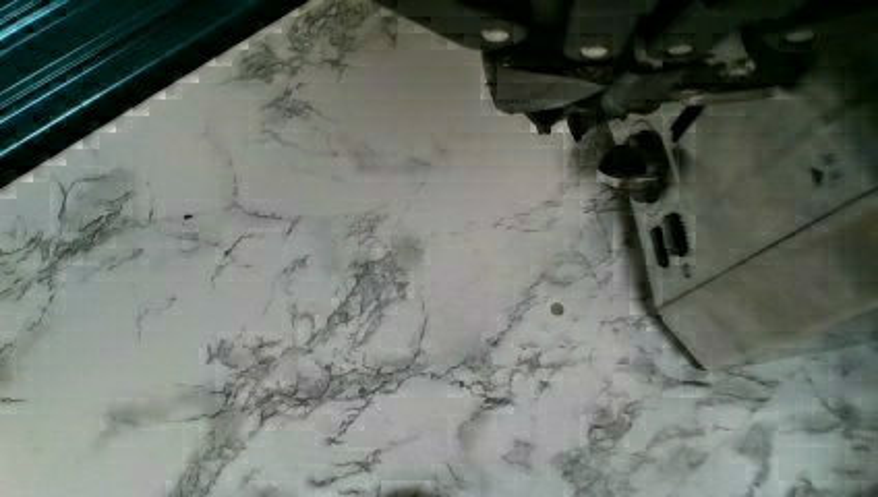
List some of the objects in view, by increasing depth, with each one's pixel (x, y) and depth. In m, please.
1. gray metal device: [761, 235]; 0.185 m
2. teal ribbed plastic panel: [67, 67]; 0.319 m

